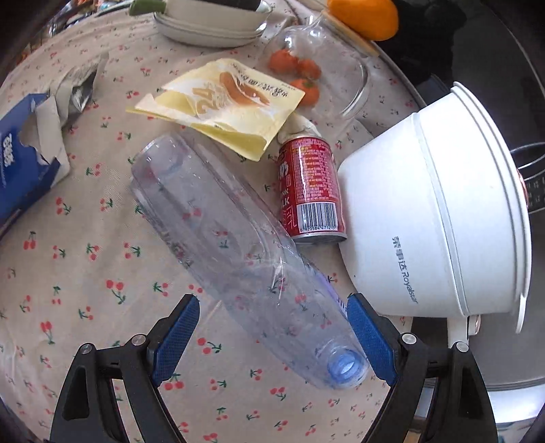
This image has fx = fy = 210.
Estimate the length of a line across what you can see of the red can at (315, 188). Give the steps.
Real size ≈ 4.5 cm
Edge pixels: (281, 194), (338, 185)
Size in the image = √((338 − 281)² + (194 − 185)²) = 58 px
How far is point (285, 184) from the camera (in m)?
0.16
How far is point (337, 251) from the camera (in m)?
0.20
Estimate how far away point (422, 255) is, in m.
0.12
